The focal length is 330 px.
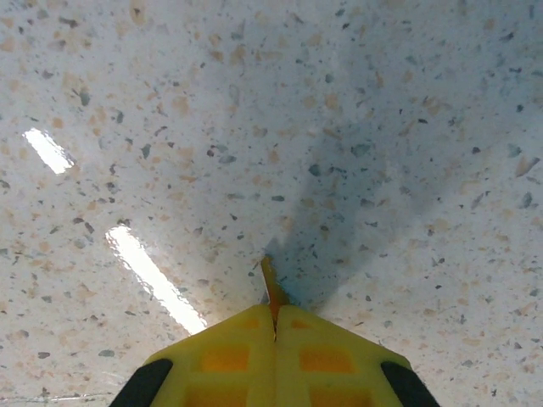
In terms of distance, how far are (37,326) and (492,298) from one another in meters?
0.13

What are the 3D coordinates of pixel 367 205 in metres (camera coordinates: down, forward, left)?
(0.001, 0.084, -0.024)

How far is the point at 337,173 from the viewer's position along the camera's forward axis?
0.264 ft

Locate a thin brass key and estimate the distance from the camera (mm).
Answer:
(273, 288), 90 mm

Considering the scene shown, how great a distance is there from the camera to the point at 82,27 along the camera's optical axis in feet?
0.22

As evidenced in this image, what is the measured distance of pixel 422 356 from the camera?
102 millimetres

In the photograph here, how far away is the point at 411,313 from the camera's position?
96 millimetres

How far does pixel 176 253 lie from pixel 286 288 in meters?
0.03

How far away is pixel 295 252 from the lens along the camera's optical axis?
0.09 m

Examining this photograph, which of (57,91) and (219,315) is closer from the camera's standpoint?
(57,91)

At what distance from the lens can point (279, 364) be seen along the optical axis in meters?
0.06

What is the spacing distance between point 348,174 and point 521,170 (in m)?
0.04

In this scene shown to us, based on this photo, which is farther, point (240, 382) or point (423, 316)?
point (423, 316)

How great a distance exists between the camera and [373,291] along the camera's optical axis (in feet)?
0.30

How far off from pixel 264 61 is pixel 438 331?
9.0 cm

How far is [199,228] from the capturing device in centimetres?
8.5

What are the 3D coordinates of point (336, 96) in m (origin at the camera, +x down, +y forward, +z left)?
(-0.024, 0.074, -0.015)
